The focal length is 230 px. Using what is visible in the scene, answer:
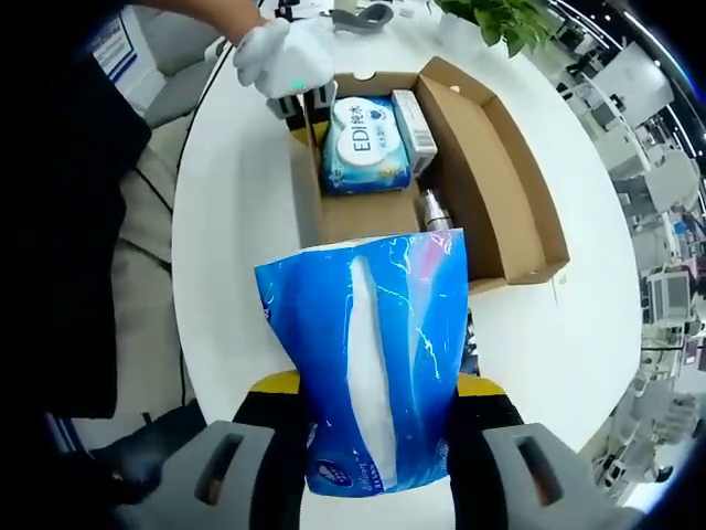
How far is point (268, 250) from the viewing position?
0.832 ft

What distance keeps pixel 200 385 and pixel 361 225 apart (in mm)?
298

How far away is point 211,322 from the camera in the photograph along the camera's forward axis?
229mm

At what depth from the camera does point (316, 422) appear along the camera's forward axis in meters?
0.076

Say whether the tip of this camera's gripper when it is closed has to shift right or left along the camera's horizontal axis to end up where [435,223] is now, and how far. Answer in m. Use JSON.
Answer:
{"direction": "right", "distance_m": 0.061}

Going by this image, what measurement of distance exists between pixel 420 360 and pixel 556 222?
31.6cm

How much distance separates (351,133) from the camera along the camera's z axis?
226 millimetres

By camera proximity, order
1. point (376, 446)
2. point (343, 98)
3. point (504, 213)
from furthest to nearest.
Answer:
point (343, 98)
point (504, 213)
point (376, 446)

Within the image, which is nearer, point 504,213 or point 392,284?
point 392,284

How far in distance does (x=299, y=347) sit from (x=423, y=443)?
62mm

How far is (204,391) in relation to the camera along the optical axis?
8.35 inches

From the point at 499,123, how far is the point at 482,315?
0.309m

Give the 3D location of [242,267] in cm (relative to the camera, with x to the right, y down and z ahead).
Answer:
(-15.4, -0.3, 24.5)

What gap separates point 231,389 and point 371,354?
0.831 feet

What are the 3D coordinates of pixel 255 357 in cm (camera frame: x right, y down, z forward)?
(-13.5, 10.1, 23.2)

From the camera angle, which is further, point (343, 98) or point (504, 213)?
point (343, 98)

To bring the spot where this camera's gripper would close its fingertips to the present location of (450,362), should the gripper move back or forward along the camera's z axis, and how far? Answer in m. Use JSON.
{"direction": "back", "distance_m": 0.049}

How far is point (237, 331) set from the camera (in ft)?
0.765

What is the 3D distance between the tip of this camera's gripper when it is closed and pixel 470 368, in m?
0.190

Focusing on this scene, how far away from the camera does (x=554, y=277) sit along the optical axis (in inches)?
12.23

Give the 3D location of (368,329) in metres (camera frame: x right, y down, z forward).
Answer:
(-0.001, 0.020, 0.076)

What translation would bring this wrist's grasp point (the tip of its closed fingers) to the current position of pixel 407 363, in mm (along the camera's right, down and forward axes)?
(1, -23, -53)

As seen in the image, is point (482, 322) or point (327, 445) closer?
point (327, 445)

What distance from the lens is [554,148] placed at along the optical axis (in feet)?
1.260

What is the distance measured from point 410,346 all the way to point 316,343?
0.033m

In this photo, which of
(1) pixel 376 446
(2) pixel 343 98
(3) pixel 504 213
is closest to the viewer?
(1) pixel 376 446

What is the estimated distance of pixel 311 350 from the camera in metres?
0.078
